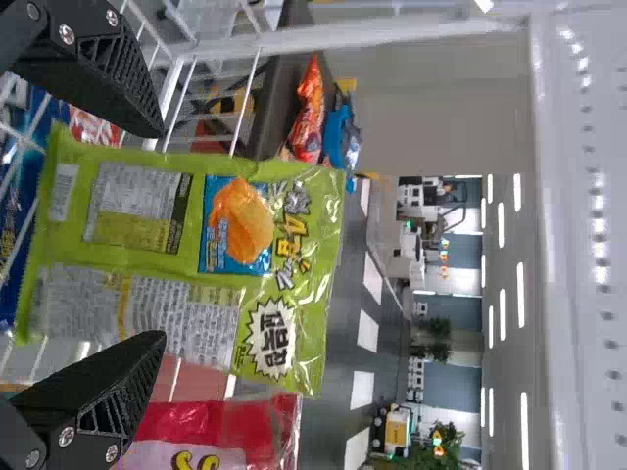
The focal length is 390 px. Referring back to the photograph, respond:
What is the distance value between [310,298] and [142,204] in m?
0.129

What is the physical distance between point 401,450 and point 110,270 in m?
7.146

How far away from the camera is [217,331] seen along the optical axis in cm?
24.8

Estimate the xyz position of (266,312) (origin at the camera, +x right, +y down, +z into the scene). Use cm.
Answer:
(-3.4, 5.3, 25.5)

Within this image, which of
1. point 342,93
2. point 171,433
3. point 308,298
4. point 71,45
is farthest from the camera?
point 342,93

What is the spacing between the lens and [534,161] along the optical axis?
26.8cm

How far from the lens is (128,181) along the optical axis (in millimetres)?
259

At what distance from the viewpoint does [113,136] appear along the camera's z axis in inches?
13.85

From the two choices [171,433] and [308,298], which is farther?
[308,298]

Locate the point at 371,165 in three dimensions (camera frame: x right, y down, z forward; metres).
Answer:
(0.310, -0.386, 2.226)

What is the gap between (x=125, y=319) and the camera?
247mm

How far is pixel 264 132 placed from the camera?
1016mm

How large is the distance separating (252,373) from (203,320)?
4.9 cm

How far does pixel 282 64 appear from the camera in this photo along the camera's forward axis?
111.0cm

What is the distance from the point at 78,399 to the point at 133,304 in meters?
0.149

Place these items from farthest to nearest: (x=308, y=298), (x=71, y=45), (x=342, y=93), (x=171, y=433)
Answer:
(x=342, y=93) → (x=308, y=298) → (x=171, y=433) → (x=71, y=45)

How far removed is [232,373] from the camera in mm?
255

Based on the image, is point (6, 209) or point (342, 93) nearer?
point (6, 209)

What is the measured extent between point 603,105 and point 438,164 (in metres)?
1.926

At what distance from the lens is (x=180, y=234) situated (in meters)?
0.253

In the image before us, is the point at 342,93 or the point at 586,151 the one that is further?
the point at 342,93

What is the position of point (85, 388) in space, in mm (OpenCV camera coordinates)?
(-68, 46, 113)

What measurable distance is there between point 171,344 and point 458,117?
1.877 metres
